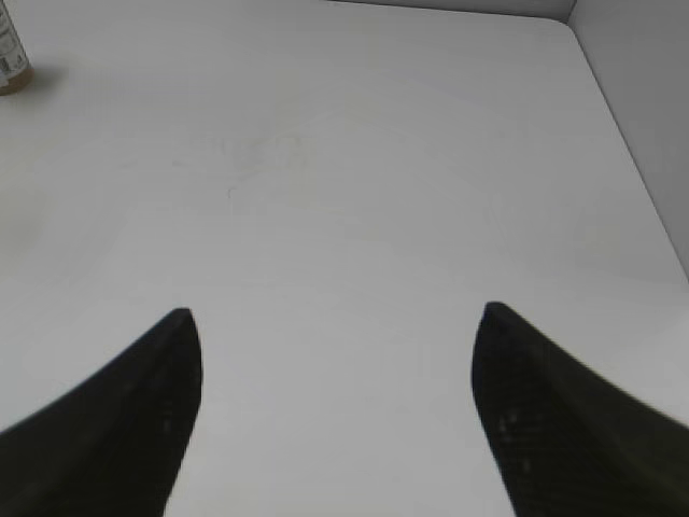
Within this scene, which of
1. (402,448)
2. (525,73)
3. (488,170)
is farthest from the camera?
(525,73)

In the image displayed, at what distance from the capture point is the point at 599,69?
556 mm

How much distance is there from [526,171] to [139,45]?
15.57 inches

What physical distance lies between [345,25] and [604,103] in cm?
28.3

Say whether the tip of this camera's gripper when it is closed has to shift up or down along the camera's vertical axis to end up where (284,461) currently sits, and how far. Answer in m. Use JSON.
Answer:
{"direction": "down", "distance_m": 0.101}

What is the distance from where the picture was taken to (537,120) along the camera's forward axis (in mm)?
507

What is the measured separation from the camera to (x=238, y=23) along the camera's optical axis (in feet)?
1.872

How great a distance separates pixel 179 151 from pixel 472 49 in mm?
330

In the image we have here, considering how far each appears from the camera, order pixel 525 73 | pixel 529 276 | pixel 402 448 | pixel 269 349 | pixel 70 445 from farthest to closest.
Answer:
pixel 525 73
pixel 529 276
pixel 269 349
pixel 402 448
pixel 70 445

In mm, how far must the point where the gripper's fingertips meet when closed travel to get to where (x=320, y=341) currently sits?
232

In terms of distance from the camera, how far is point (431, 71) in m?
0.542

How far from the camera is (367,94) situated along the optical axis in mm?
512

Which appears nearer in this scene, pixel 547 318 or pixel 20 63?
pixel 547 318

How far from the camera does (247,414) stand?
31.7 cm

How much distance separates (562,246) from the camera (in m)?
0.414

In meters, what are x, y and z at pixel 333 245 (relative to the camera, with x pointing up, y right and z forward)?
(-0.005, -0.010, 0.399)

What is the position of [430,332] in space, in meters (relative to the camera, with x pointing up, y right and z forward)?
(-0.063, 0.057, 0.359)

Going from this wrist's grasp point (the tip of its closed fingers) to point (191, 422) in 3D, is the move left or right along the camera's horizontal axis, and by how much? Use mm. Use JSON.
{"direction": "left", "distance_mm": 32}

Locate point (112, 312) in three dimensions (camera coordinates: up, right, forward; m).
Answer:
(-0.049, -0.155, 0.352)

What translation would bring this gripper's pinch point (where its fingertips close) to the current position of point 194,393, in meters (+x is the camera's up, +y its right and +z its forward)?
(-0.008, -0.032, -0.006)

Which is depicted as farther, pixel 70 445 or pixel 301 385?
pixel 301 385

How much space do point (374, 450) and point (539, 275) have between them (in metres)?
0.181

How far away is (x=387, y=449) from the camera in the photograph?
311 millimetres

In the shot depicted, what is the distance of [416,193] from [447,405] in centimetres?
17.8

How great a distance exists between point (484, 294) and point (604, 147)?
0.215m

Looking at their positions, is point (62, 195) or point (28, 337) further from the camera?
point (62, 195)

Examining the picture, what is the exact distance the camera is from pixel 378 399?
0.328 m
